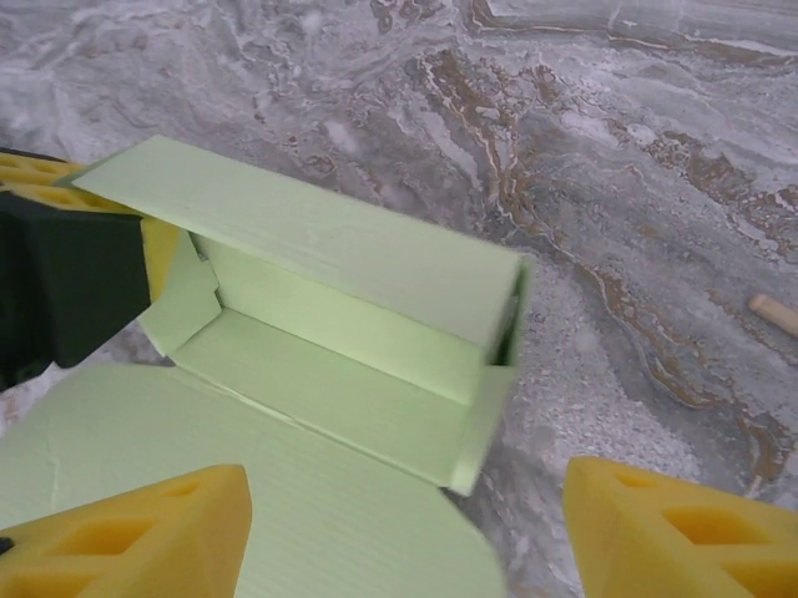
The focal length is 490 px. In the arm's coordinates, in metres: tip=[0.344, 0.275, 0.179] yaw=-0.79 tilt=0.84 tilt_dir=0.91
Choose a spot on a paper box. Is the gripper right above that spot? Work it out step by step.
Paper box: at (337, 243)
Spot straight below the gripper: (454, 492)
Gap right in the image ≈ -0.024 m
Gap up in the image ≈ 0.070 m
Image right, in the arm's axes = (cos(yaw), sin(yaw)) = (cos(-0.79), sin(-0.79)) = (0.704, -0.710)
Image up, in the arm's axes = (-sin(yaw), cos(yaw)) = (0.710, 0.704)
Move = gap right * image right + gap up * image up = -0.024 * (0.704, -0.710) + 0.070 * (0.710, 0.704) = (0.033, 0.066) m
New position = tip + move = (0.344, 0.275) + (0.033, 0.066) = (0.377, 0.341) m
Length of the move = sqrt(0.033^2 + 0.066^2) = 0.074 m
Lined up (within 0.02 m)? 0.074 >= 0.02, so no
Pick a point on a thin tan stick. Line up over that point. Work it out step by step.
Thin tan stick: at (773, 312)
Spot straight below the gripper: (454, 492)
Gap right in the image ≈ 0.163 m
Gap up in the image ≈ 0.079 m
Image right, in the arm's axes = (cos(yaw), sin(yaw)) = (cos(-0.79), sin(-0.79)) = (0.704, -0.710)
Image up, in the arm's axes = (-sin(yaw), cos(yaw)) = (0.710, 0.704)
Move = gap right * image right + gap up * image up = 0.163 * (0.704, -0.710) + 0.079 * (0.710, 0.704) = (0.171, -0.060) m
New position = tip + move = (0.344, 0.275) + (0.171, -0.060) = (0.515, 0.215) m
Length of the move = sqrt(0.171^2 + (-0.060)^2) = 0.181 m
Lined up before moving (within 0.02 m)? 0.181 >= 0.02, so no
